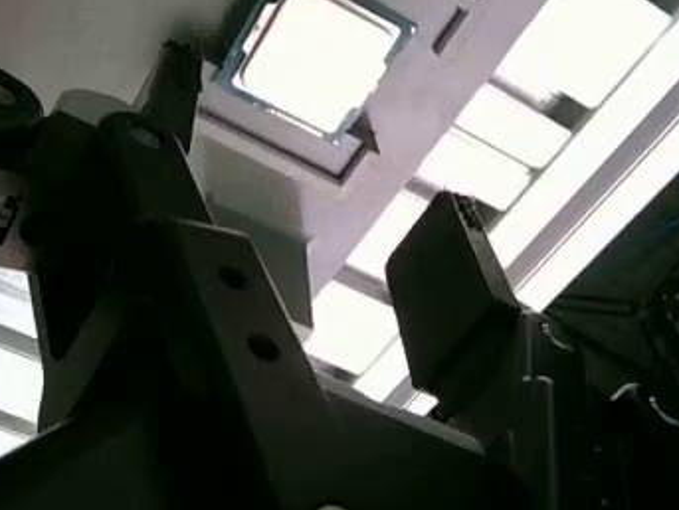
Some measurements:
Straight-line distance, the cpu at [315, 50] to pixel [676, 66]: 106 millimeters.
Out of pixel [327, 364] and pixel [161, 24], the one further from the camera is pixel [327, 364].
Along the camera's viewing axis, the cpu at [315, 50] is 188 millimeters out.
